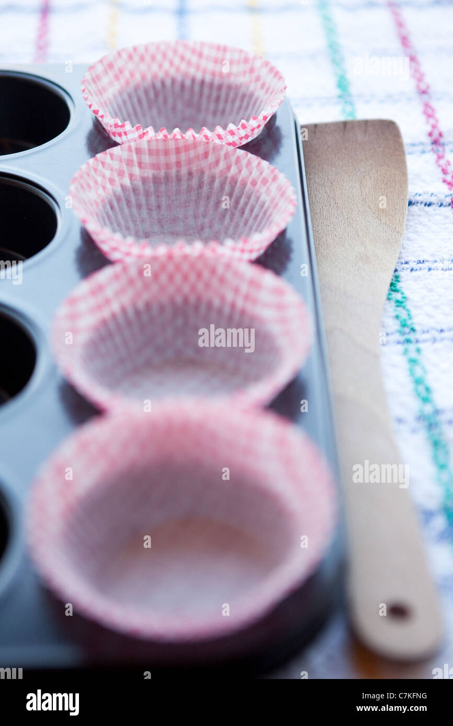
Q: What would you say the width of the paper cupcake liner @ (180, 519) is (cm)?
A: Looks like 7.7 cm.
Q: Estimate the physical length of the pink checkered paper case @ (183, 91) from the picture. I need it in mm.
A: 70 mm or so.
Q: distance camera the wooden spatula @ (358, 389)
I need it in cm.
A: That's 32.7 cm.
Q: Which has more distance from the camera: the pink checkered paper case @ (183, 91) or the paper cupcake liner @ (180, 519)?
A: The pink checkered paper case is deeper.
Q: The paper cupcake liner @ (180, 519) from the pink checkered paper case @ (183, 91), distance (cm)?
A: approx 17.1 cm
